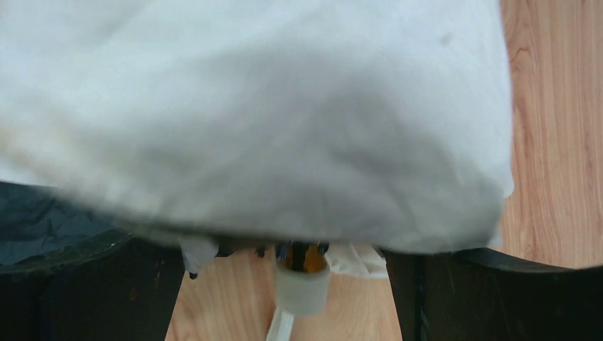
Question: How far forward of the tool tip is the fabric at [291, 120], along the tool axis (cm)?
Answer: ~0.7 cm

Question: Sideways move to line up with the fabric at [291, 120], please. (in cm)
Answer: 0.3 cm right

